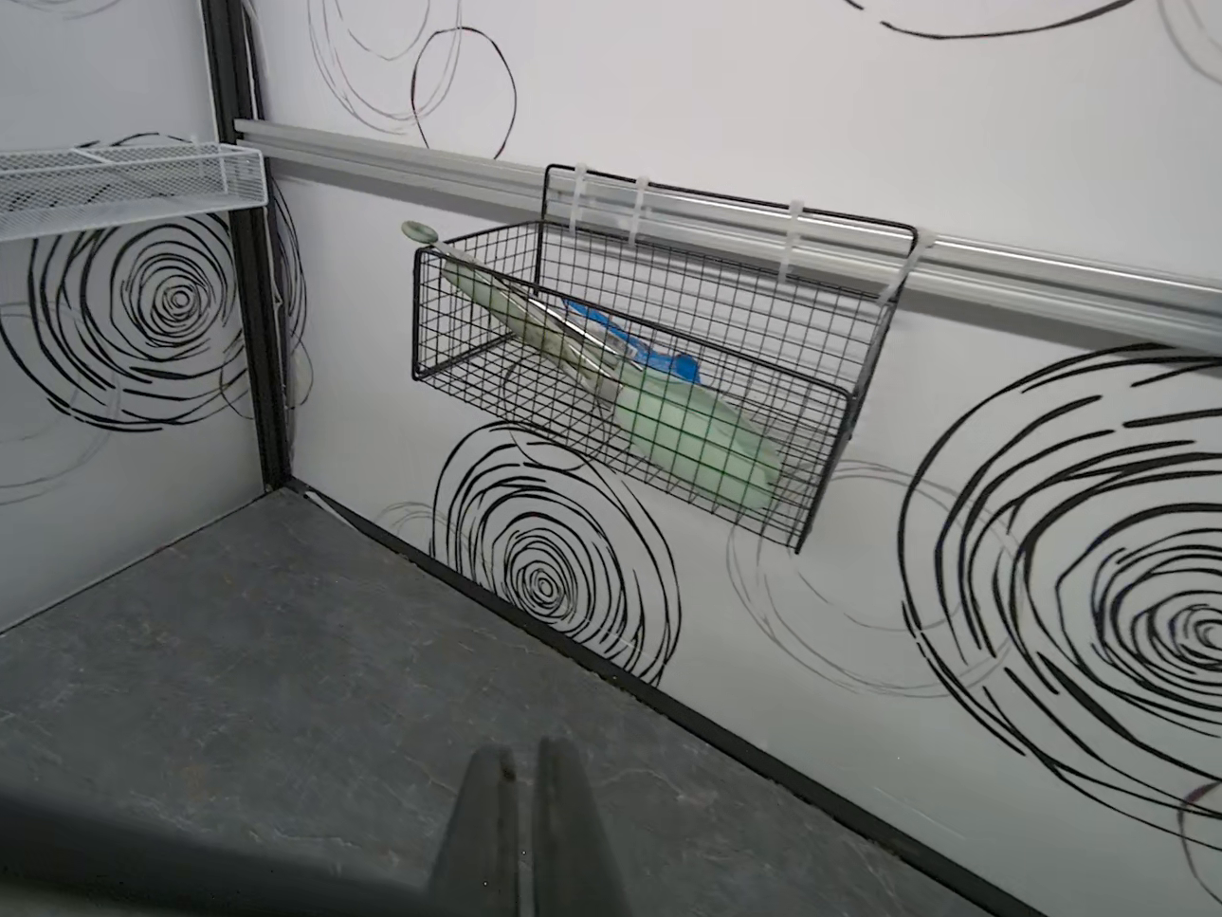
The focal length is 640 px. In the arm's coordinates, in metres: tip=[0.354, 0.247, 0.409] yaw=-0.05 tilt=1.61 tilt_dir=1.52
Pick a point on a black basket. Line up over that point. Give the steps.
Black basket: at (783, 338)
Going straight down, the gripper lands: below the picture
Gap right in the picture ≈ 0.192 m
Gap up in the picture ≈ 0.354 m
Picture right, in the arm's axes = (cos(yaw), sin(yaw)) = (cos(-0.05), sin(-0.05)) = (0.999, -0.050)
Picture up, in the arm's axes = (-sin(yaw), cos(yaw)) = (0.050, 0.999)
Move = gap right · picture right + gap up · picture up = 0.192 · (0.999, -0.050) + 0.354 · (0.050, 0.999) = (0.210, 0.344) m
New position = tip + move = (0.354, 0.247) + (0.210, 0.344) = (0.564, 0.591) m
Distance to move = √(0.210² + 0.344²) = 0.403 m
Lined up to begin with (within 0.02 m)? 0.403 ≥ 0.02, so no
